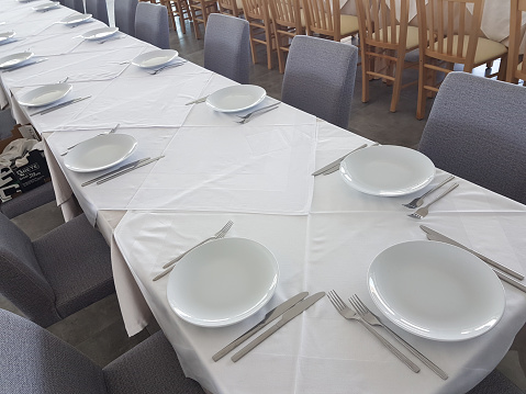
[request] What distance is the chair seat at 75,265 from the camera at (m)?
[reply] 1.879 m, roughly.
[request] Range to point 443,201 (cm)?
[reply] Roughly 141.7 cm.
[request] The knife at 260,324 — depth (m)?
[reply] Close to 1.200 m.
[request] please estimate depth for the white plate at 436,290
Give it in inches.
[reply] It's roughly 46.5 in from the lens.
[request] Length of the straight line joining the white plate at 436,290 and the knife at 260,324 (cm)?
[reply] Best guess: 33.6 cm.
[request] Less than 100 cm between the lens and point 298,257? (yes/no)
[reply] no
